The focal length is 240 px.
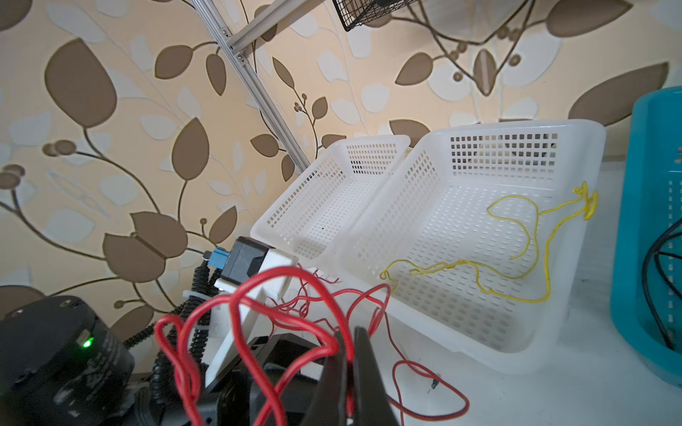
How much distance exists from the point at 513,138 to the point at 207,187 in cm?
70.8

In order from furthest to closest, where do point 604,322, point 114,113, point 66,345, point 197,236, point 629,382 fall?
1. point 197,236
2. point 114,113
3. point 604,322
4. point 629,382
5. point 66,345

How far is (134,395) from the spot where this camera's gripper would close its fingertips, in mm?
166

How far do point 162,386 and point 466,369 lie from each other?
303 mm

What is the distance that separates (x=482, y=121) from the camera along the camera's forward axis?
1.585ft

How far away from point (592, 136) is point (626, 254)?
181 millimetres

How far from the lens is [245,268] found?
0.563 feet

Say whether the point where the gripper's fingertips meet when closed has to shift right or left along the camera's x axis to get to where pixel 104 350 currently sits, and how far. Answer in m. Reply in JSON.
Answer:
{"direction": "left", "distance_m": 0.139}

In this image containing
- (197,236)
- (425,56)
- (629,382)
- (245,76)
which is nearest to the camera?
(629,382)

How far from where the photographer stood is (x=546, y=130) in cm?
36.2

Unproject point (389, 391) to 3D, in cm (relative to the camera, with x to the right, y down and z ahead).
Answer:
(5.1, 22.3, 30.7)

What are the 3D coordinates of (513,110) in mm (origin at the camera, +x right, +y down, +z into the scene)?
(304, -168, 443)

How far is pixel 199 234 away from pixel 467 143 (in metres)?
0.679

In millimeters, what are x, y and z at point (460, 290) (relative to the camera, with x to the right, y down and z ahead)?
(161, 114, 349)

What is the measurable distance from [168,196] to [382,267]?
54.3 cm

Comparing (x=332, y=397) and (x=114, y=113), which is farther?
(x=114, y=113)

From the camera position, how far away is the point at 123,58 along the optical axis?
511 mm

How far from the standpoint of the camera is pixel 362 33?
0.480 meters

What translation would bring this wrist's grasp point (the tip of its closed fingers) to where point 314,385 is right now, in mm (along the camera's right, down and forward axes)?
(-21, 53, 53)

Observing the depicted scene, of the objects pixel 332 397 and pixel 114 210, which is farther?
pixel 114 210

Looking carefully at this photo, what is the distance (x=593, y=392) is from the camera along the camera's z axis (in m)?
0.231

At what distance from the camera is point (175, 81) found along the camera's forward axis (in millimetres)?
583

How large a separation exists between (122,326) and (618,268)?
2.704ft

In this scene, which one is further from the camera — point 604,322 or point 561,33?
point 561,33

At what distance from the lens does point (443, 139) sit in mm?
477

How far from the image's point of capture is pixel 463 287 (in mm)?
350

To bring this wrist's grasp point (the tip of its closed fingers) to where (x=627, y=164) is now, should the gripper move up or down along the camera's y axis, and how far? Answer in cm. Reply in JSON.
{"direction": "up", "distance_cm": 9.2}
